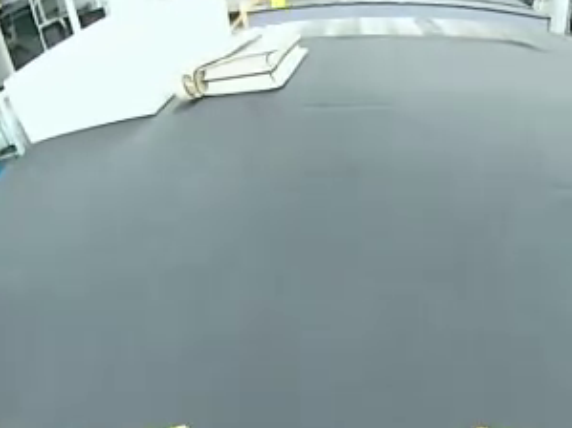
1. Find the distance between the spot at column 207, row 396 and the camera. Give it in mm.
236mm
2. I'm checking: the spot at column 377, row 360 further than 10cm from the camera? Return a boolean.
true
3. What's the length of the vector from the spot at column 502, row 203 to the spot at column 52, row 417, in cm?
41.9cm
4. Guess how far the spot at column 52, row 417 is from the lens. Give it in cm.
23.7cm
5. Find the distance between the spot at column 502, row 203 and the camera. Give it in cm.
33.8cm
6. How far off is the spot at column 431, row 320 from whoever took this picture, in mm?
254mm
